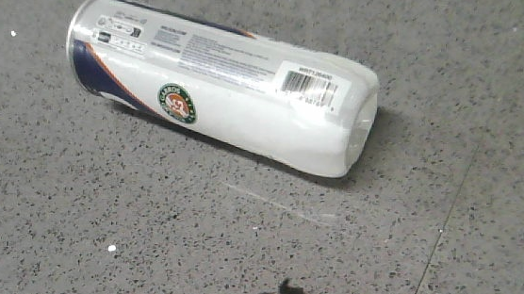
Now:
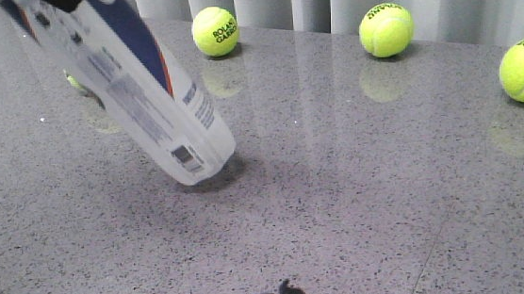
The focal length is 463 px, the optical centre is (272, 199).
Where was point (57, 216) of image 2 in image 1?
[14, 152]
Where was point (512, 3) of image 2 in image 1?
out of view
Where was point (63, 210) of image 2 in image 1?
[20, 143]
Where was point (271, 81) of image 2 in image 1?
out of view
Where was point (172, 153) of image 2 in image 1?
moved
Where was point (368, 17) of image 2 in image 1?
out of view
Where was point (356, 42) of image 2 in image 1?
out of view
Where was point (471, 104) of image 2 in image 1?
out of view
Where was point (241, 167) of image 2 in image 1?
hidden
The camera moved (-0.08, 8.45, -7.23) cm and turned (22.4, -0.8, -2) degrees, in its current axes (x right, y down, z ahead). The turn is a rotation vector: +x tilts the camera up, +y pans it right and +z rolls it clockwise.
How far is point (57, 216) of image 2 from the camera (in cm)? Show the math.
In image 1: (14, 152)
Lens distortion: small
Corrected for the turn = (14, 152) rotated by (-22.4, 0.8, 2) degrees = (12, 327)
Disparity in y = 327 − 216 = 111 px
Pixels from centre = 327 − 199 = 128 px
Depth = (focal length × move down − pixels from centre × move ahead) ÷ disparity = (463 × 8.45 − 128 × (-7.23)) ÷ 111 = (3912.35 − (-925.44)) ÷ 111 = 4837.79 ÷ 111 = 43.6 cm
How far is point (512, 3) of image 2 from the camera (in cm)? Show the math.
In image 1: out of view, so can't triangulate
Depth by eye ≈ 60.0 cm
